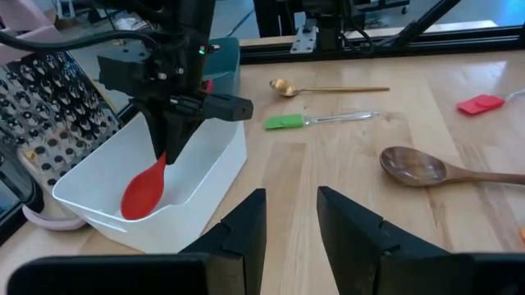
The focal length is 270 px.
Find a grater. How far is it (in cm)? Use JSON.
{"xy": [49, 123], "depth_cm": 26.7}
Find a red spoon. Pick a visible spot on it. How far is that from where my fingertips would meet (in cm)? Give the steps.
Where the fingertips would meet: pixel (289, 196), depth ≈ 11.0 cm
Red spoon: pixel (146, 188), depth ≈ 30.1 cm
Ahead = object depth - fingertip depth = 30.1 - 11.0 = 19.1 cm
Right of the fingertips ≈ -14.4 cm
Down from the fingertips ≈ 2.5 cm
Straight-line distance = sqrt(ahead^2 + right^2 + down^2) = sqrt(19.1^2 + (-14.4)^2 + 2.5^2) = 24.1 cm
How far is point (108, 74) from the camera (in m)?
0.238
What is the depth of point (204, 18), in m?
0.259
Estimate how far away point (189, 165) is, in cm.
37.9
